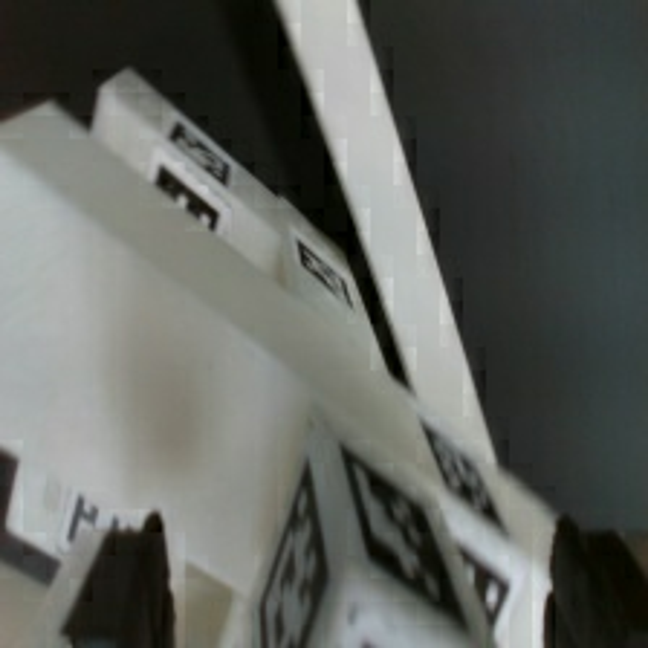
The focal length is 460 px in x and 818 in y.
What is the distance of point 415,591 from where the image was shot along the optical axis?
0.229 ft

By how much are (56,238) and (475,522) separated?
0.323ft

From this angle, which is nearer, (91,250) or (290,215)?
(91,250)

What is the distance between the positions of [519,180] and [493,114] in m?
0.021

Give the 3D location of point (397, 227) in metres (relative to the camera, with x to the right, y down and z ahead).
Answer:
(0.025, -0.018, 0.163)

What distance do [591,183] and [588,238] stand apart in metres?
0.014

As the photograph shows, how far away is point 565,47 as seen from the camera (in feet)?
0.618

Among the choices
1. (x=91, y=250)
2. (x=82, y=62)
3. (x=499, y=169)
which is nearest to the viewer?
(x=91, y=250)

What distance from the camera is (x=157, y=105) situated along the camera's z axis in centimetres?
17.0

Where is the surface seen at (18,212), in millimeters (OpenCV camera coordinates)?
(-62, -12, 91)

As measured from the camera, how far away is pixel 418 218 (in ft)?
0.534

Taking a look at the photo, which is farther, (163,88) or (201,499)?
(163,88)

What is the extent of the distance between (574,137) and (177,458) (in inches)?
7.01

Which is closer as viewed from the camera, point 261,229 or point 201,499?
point 201,499

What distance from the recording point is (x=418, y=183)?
0.191 meters

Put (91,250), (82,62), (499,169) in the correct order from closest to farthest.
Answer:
(91,250), (82,62), (499,169)

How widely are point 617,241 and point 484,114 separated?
7.5 centimetres

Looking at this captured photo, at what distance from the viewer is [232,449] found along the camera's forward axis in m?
0.104

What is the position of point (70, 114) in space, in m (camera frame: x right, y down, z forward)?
(-0.095, -0.043, 0.170)

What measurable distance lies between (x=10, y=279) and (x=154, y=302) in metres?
0.028

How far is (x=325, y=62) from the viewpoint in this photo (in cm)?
14.9

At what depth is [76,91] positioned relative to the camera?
6.64 inches

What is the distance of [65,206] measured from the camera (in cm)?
9.2
